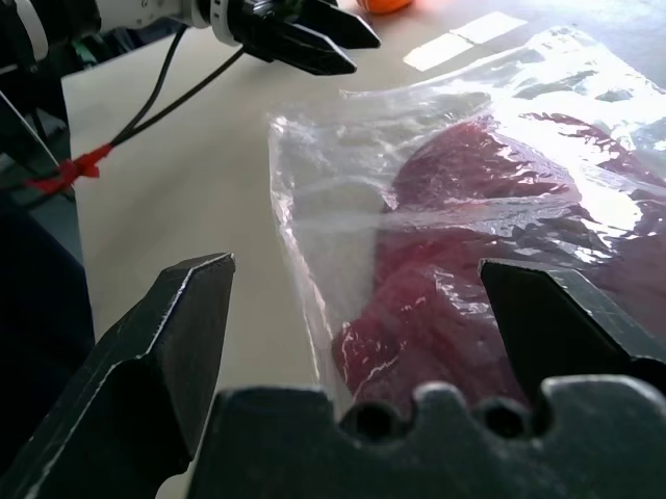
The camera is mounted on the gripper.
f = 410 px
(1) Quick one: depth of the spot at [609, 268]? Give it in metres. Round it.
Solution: 0.11
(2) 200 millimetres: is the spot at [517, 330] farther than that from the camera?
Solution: Nope.
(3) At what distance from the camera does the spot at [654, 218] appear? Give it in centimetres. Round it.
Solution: 12
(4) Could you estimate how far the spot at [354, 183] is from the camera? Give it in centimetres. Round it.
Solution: 23
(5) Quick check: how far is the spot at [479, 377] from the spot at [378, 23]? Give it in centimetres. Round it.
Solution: 41
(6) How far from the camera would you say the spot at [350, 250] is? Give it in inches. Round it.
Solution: 7
